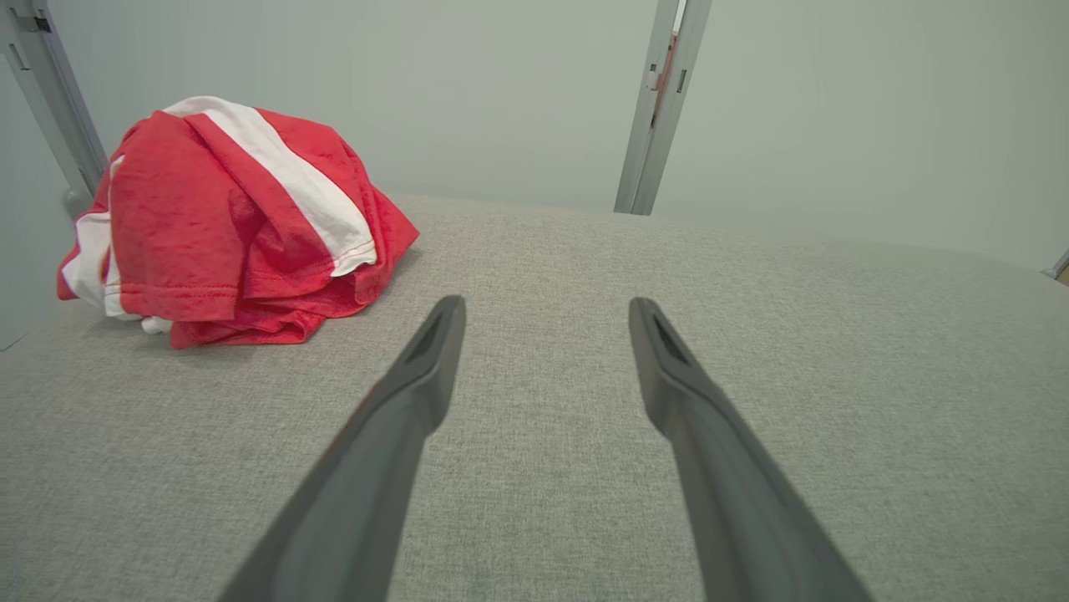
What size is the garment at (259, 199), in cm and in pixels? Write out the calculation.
Real size ~ 16.3 cm
Edges: (196, 344), (295, 118)
Apparent size = sqrt((295 - 196)**2 + (344 - 118)**2) = 247 px
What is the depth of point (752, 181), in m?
0.76
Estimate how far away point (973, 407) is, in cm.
25.7
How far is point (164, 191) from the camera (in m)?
0.21
